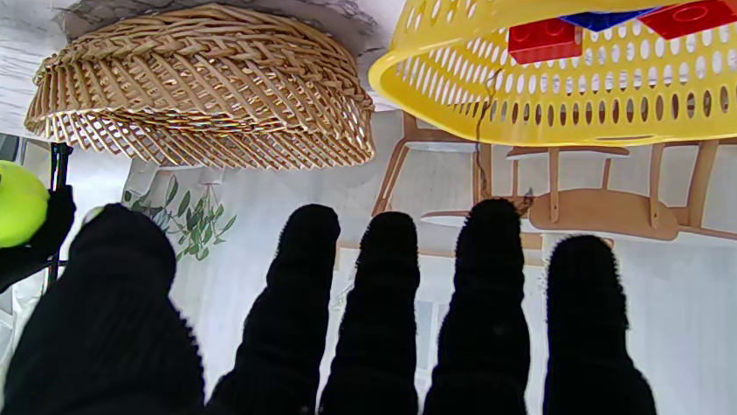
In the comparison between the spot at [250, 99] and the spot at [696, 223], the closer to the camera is the spot at [250, 99].
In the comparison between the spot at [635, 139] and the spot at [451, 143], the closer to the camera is the spot at [635, 139].
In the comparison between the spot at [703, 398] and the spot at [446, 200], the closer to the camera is the spot at [703, 398].
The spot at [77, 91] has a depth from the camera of 29 cm.
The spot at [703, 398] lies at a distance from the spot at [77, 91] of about 69 cm.
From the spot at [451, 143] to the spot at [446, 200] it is 9 cm.
